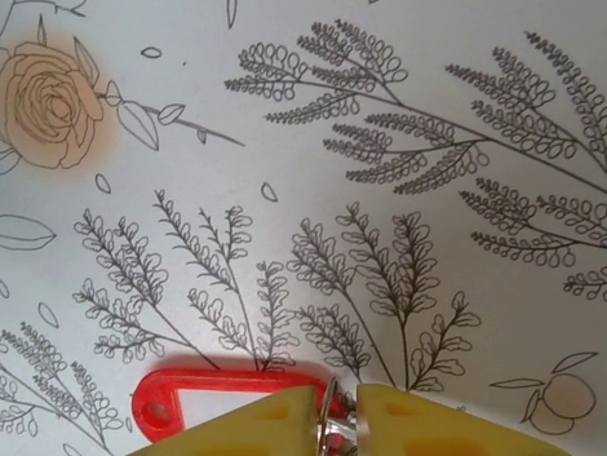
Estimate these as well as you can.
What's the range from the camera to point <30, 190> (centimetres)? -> 11.6 cm.
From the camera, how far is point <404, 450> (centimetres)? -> 6.8 cm.
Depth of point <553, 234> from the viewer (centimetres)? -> 8.7 cm.
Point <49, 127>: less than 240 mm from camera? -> Yes.
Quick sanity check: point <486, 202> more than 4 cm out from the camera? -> Yes.
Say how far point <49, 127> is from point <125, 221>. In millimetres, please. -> 26 mm.
